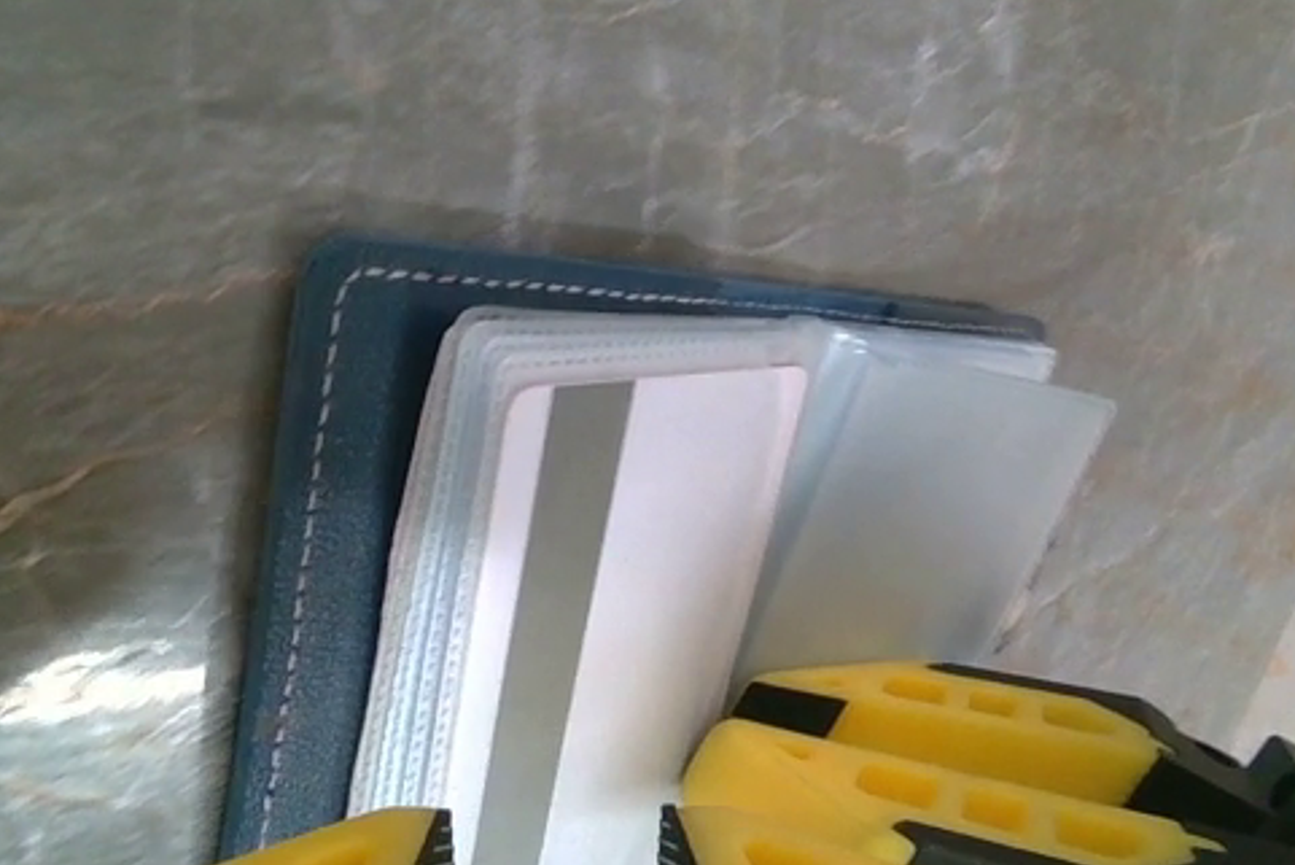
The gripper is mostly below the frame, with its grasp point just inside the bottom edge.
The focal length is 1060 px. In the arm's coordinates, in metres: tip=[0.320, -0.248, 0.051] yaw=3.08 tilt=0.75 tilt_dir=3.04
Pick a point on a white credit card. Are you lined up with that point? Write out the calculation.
White credit card: pixel (636, 596)
Where the gripper would land if lowered vertically: (355, 689)
Gap right in the image ≈ 0.040 m
Gap up in the image ≈ -0.006 m, after correcting for the viewing angle (in raw pixels, the point is above the landing spot)
Image right, in the arm's axes = (cos(yaw), sin(yaw)) = (cos(3.08), sin(3.08)) = (-0.998, 0.062)
Image up, in the arm's axes = (-sin(yaw), cos(yaw)) = (-0.062, -0.998)
Move = gap right × image right + gap up × image up = 0.040 × (-0.998, 0.062) + (-0.006) × (-0.062, -0.998) = (-0.040, 0.008) m
Goal = tip + move = (0.320, -0.248) + (-0.040, 0.008) = (0.280, -0.240) m
Length of the move = √((-0.040)² + 0.008²) = 0.041 m
Lined up (within 0.02 m)? 0.041 ≥ 0.02, so no
